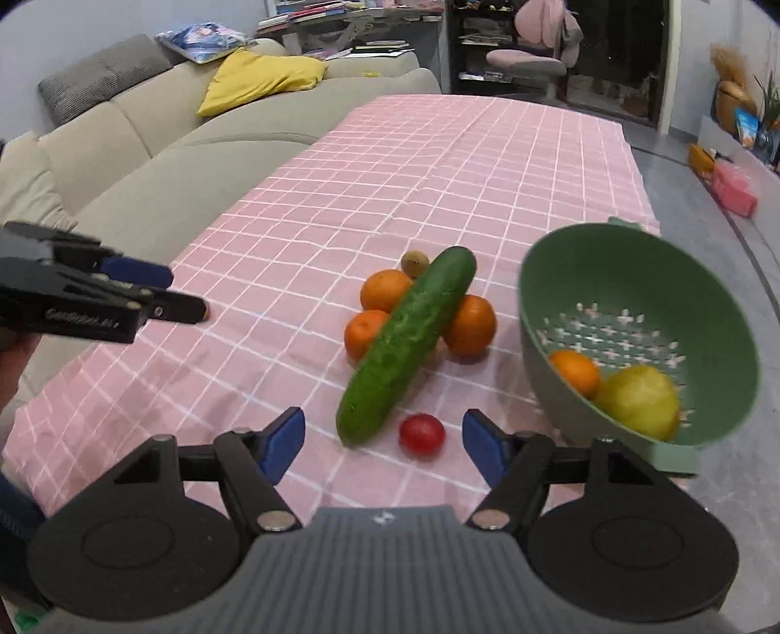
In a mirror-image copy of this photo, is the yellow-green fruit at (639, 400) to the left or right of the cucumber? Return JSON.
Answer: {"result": "left"}
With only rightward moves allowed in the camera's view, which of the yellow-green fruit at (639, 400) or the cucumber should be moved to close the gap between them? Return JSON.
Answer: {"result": "the cucumber"}
